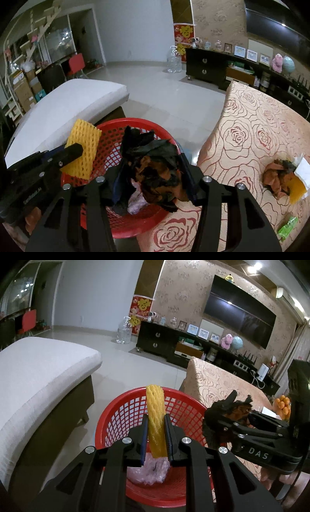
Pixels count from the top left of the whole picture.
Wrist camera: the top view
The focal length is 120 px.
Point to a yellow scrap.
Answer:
(296, 190)

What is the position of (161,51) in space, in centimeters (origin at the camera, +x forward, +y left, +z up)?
(180.7, -13.8, 134.3)

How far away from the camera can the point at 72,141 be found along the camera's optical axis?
128mm

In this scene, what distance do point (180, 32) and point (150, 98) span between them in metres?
1.198

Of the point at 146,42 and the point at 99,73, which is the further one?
the point at 99,73

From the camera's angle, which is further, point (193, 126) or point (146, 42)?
point (146, 42)

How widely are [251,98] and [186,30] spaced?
1.576 m

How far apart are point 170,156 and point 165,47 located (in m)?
2.124

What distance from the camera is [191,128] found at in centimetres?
84.3

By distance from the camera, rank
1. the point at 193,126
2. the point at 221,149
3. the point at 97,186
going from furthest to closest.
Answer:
the point at 193,126 > the point at 221,149 > the point at 97,186

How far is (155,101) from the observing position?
1.146 metres

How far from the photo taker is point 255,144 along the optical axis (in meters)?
0.220

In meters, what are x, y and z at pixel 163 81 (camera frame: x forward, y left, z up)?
(1.472, -0.127, 0.600)

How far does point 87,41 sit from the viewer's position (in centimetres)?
270.1

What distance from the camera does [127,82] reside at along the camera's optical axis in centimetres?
163.6

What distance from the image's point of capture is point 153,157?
0.338ft

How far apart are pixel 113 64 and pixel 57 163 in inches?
130.85

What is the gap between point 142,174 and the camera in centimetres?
10.2

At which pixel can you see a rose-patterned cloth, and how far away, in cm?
[252,135], 24.0 cm
